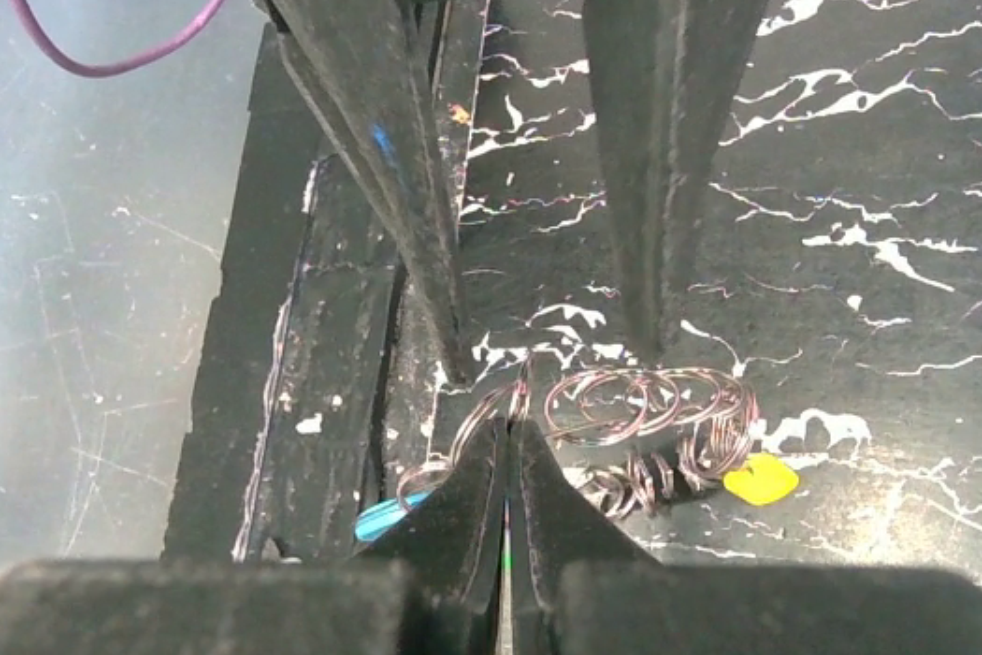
the yellow tag seen at (764, 481) real width:
2.4 cm
